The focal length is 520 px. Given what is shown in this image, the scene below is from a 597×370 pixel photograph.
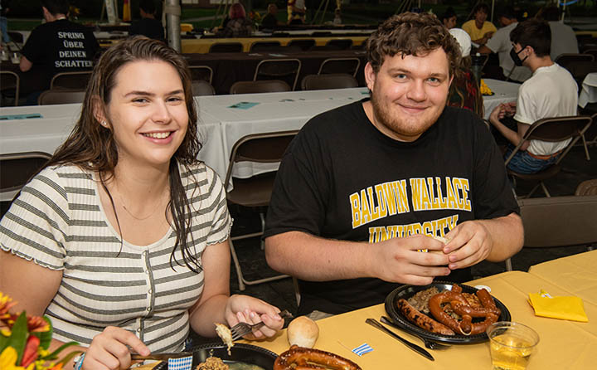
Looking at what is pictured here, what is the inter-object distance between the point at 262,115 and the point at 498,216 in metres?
2.10

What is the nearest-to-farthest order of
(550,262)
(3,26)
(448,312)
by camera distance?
(448,312) < (550,262) < (3,26)

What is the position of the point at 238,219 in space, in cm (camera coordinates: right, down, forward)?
(-49, 28, 423)

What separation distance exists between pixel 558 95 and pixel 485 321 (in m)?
3.18

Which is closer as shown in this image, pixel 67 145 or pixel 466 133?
pixel 67 145

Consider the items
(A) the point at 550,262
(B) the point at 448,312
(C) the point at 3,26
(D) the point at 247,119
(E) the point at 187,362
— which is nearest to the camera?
(E) the point at 187,362

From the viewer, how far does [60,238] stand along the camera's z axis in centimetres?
134

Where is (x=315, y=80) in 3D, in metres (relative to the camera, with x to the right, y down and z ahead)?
(0.17, -1.03, 5.13)

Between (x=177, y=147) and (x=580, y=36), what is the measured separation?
12903 mm

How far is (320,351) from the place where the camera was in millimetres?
1061

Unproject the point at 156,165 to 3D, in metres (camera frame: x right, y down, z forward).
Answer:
(-0.40, -0.05, 1.47)

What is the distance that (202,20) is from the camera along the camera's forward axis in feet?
65.5

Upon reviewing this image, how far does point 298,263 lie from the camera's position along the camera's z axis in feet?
5.13

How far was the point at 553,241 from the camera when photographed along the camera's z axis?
2.05m

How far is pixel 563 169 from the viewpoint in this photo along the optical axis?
5660mm

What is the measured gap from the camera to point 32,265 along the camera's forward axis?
1307 mm

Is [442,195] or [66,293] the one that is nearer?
[66,293]

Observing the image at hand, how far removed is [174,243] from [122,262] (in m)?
0.15

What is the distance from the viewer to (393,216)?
1693 millimetres

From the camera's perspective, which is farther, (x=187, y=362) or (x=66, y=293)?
(x=66, y=293)

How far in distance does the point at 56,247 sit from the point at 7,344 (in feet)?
2.63

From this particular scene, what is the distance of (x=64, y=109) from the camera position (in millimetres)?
3637

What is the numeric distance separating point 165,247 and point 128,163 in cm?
26
